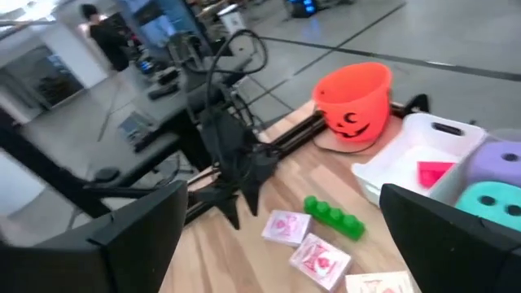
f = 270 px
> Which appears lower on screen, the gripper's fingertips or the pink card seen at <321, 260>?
the pink card seen at <321, 260>
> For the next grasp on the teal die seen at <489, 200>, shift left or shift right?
right
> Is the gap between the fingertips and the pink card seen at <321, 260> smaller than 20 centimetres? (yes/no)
no
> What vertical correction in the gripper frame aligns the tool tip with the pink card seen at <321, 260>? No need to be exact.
down by 29 centimetres
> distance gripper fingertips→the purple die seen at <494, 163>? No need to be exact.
43 centimetres
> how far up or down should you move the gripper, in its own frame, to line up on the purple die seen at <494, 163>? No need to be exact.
down by 10 centimetres
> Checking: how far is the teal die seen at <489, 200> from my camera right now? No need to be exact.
35 centimetres
